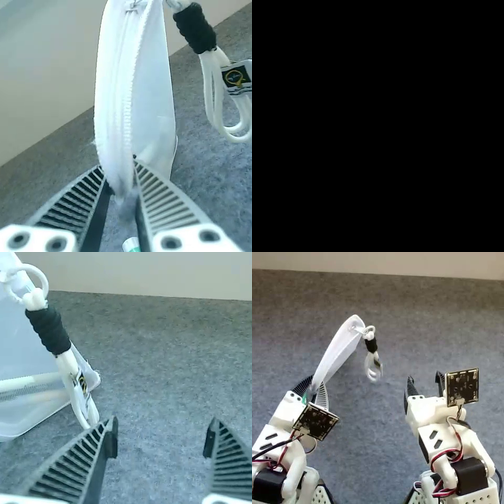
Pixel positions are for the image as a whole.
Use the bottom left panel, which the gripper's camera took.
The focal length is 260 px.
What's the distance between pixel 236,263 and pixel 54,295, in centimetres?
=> 35.7
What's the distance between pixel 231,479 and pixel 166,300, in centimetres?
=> 43.5
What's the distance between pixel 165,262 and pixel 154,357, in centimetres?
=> 18.0
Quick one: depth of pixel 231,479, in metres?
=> 0.086
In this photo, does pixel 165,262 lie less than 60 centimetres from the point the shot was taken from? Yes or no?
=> yes
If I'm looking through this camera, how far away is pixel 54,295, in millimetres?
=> 545
